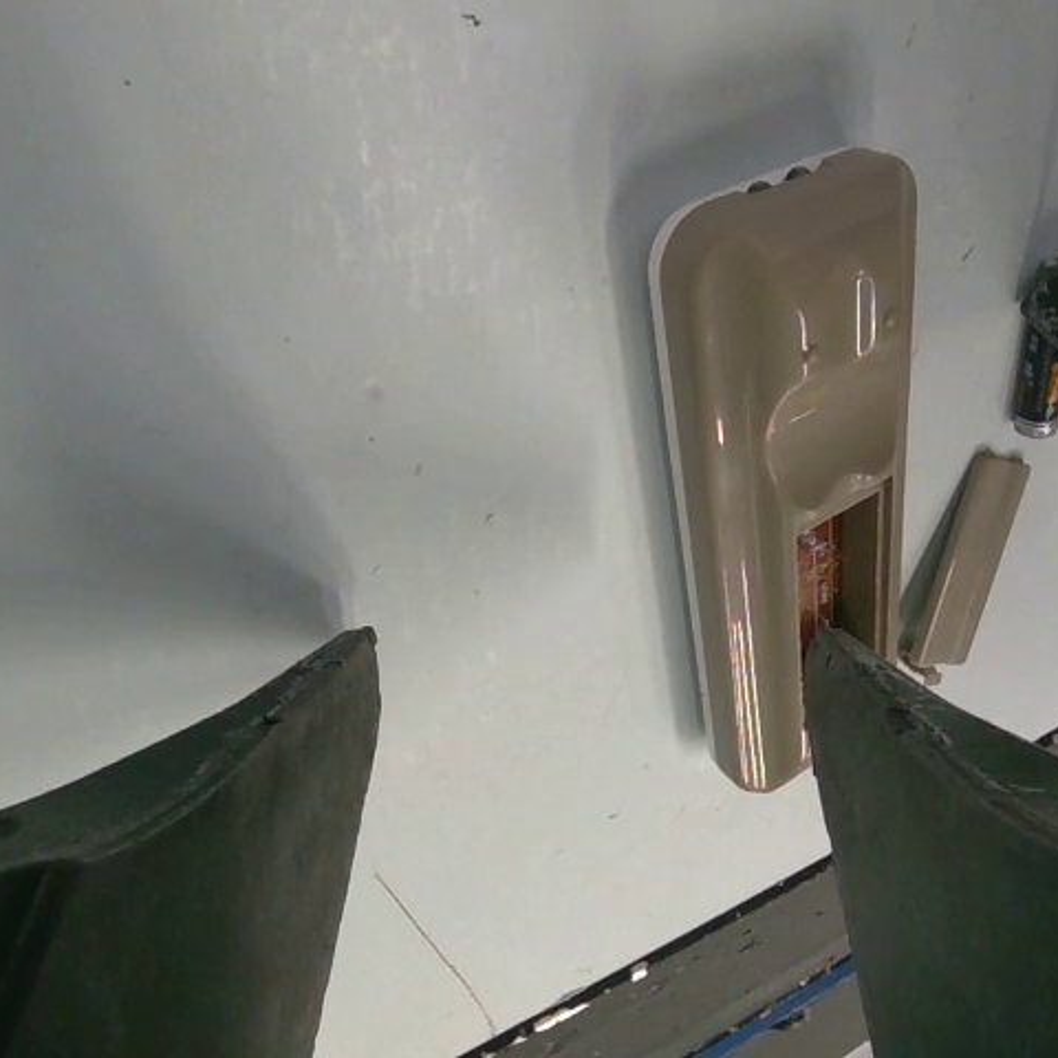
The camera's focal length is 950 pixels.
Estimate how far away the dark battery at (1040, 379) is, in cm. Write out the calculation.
Physical span: about 2.4 cm
Endpoints: (1032, 437), (1046, 339)
Span in pixels = sqrt((1046 - 1032)^2 + (437 - 339)^2) = 99 px
Depth = focal length * physical span / span in pixels = 950 * 2.4 / 99 = 23.0 cm
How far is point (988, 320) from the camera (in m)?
0.208
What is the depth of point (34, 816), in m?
0.079
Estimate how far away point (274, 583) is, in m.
0.142
